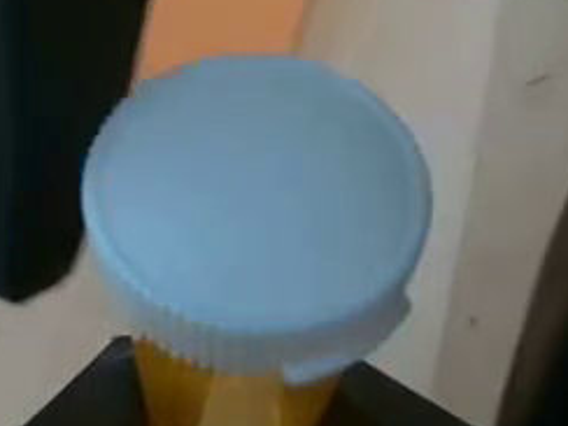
Has the spot at column 75, row 226 got more than 3 cm of space between it and the camera? (yes/no)
Answer:
yes
For this image, determine the depth of the spot at column 350, row 380. (Unit: centimeters) Just the number.
Answer:
9.1
Depth estimate for the spot at column 75, row 317, please. (Unit: centimeters) Just the number.
Answer:
16.4
Not the pixel distance, the real one: how far is the spot at column 75, row 317 from the spot at column 75, row 226? (Unit: centimeters) Just the number.
Answer:
10.7
Report the depth difference of the spot at column 364, row 424 with respect to the spot at column 287, row 343. (Unit: centimeters) Just the number.
Answer:
2.8
Give me the depth of the spot at column 406, row 357. (Unit: centimeters) Just the number.
Answer:
15.6
how far is the spot at column 406, row 357 from the spot at column 364, row 424 in real life
(Unit: centimeters) Just the number.
Answer:
7.7
Looking at this photo, what's the depth of the spot at column 327, row 5? (Unit: centimeters) Just the number.
Answer:
20.6
